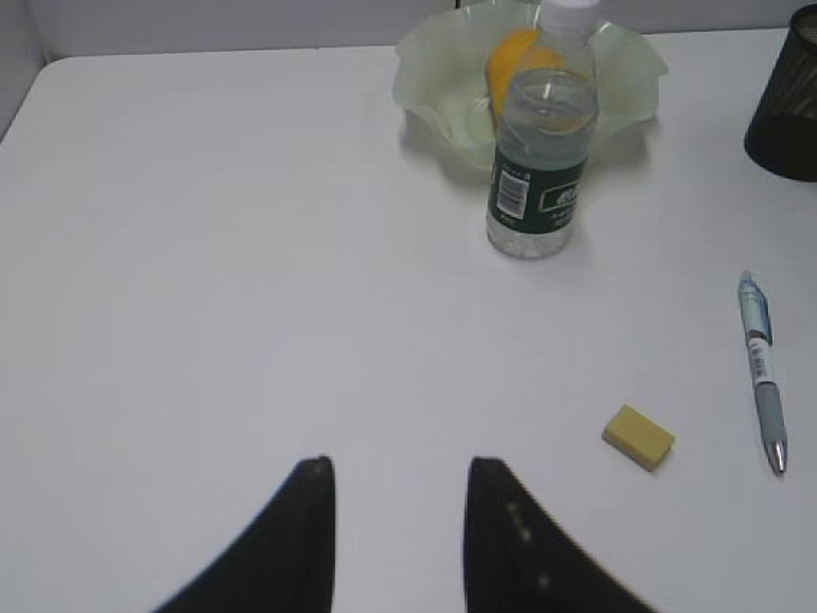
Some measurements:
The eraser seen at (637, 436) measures 23 mm across.
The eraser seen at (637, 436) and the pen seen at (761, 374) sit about 91 mm from each other.
